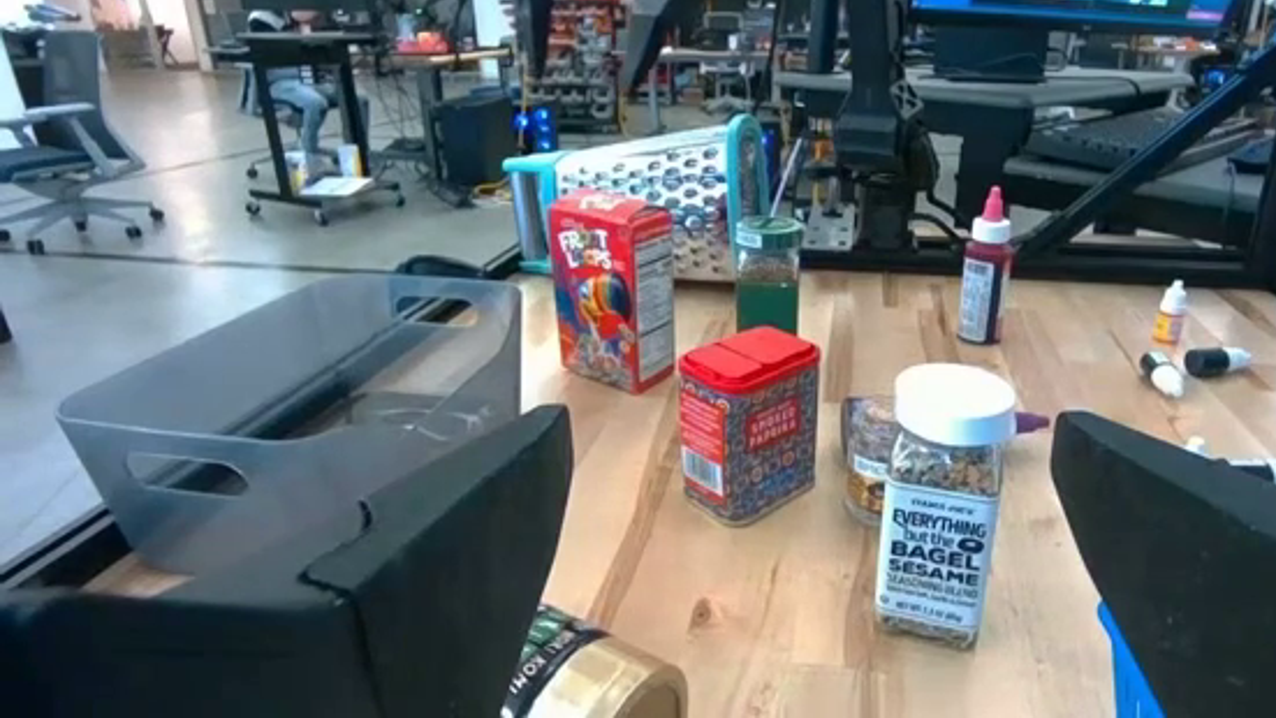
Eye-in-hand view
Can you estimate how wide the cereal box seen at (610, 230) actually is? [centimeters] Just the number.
8.5

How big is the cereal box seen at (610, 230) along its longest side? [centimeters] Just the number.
13.7

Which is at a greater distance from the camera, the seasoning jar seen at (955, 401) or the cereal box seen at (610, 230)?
cereal box

